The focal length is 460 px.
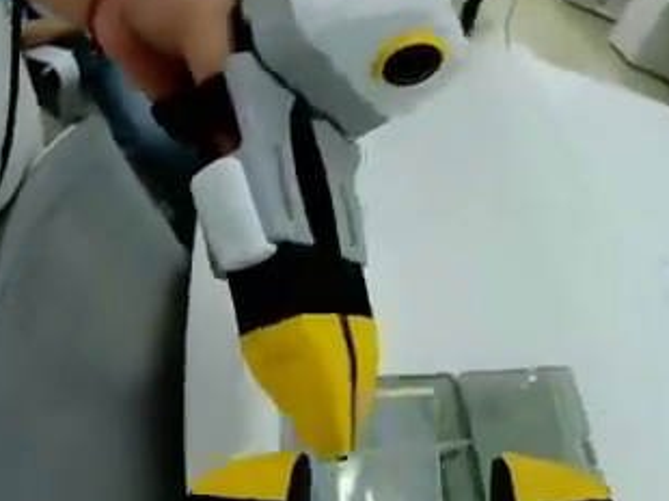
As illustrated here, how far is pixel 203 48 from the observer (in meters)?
0.145

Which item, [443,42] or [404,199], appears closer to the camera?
[443,42]

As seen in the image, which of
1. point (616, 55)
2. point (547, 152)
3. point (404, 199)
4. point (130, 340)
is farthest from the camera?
point (616, 55)

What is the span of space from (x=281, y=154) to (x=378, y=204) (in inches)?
12.85

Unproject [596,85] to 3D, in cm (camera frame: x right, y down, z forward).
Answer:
(53.9, -35.4, 80.0)

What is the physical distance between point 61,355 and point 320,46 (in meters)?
0.233

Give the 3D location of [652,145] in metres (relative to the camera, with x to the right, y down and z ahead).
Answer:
(0.603, -0.207, 0.706)

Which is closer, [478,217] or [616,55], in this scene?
[478,217]

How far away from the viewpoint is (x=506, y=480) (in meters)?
0.089

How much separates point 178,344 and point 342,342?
262 mm

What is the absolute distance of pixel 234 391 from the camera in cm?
32.8

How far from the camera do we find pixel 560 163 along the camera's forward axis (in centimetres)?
58.5

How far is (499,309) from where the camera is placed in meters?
0.415

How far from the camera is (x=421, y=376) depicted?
0.312 metres

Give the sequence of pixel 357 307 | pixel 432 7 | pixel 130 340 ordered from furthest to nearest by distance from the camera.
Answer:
pixel 130 340 → pixel 357 307 → pixel 432 7

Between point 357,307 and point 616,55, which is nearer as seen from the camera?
point 357,307

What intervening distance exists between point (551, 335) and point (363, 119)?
330 mm

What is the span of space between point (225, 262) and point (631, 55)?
4.094m

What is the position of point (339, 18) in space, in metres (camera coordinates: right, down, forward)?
(0.000, -0.072, 0.130)

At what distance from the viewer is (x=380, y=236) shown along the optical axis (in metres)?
0.441

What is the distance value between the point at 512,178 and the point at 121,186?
0.445m

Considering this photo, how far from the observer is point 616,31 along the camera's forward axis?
3111mm

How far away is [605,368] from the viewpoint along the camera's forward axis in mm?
390
